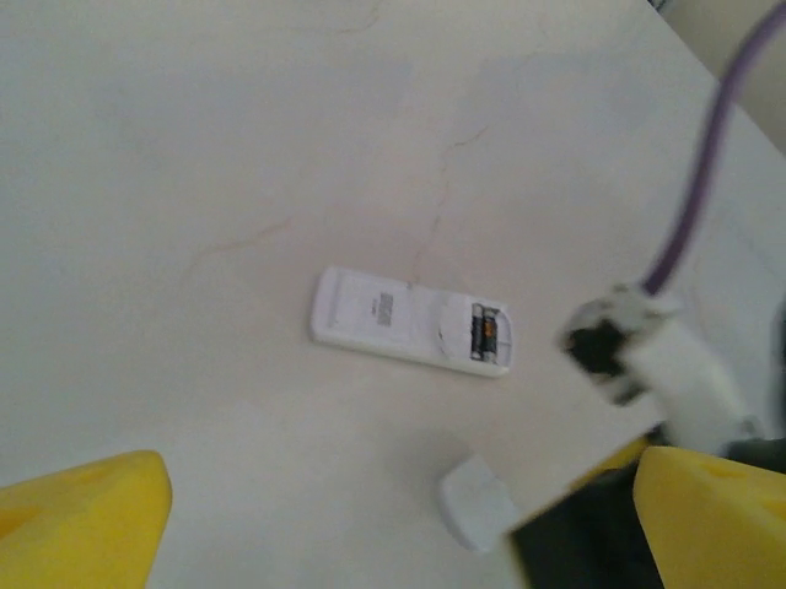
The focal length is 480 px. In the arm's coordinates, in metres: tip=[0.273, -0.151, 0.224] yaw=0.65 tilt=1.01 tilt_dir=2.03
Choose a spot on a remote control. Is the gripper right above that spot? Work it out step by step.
Remote control: at (412, 322)
Going straight down, the gripper lands at: (296, 540)
Offset right in the image ≈ 0.063 m
Offset up in the image ≈ 0.134 m
Image right, in the arm's axes = (cos(yaw), sin(yaw)) = (cos(0.65), sin(0.65)) = (0.796, 0.605)
Image up, in the arm's axes = (-sin(yaw), cos(yaw)) = (-0.605, 0.796)
Move = offset right × image right + offset up × image up = 0.063 × (0.796, 0.605) + 0.134 × (-0.605, 0.796) = (-0.031, 0.145) m
Target = tip + move = (0.273, -0.151) + (-0.031, 0.145) = (0.242, -0.006) m
Distance to move = √((-0.031)² + 0.145²) = 0.148 m
Lined up (within 0.02 m)? 0.148 ≥ 0.02, so no
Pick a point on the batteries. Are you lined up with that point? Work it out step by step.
Batteries: at (482, 335)
Going straight down, the gripper lands at: (296, 540)
Offset right in the image ≈ 0.115 m
Offset up in the image ≈ 0.130 m
Image right, in the arm's axes = (cos(yaw), sin(yaw)) = (cos(0.65), sin(0.65)) = (0.796, 0.605)
Image up, in the arm's axes = (-sin(yaw), cos(yaw)) = (-0.605, 0.796)
Move = offset right × image right + offset up × image up = 0.115 × (0.796, 0.605) + 0.130 × (-0.605, 0.796) = (0.013, 0.173) m
Target = tip + move = (0.273, -0.151) + (0.013, 0.173) = (0.286, 0.022) m
Distance to move = √(0.013² + 0.173²) = 0.173 m
Lined up (within 0.02 m)? 0.173 ≥ 0.02, so no
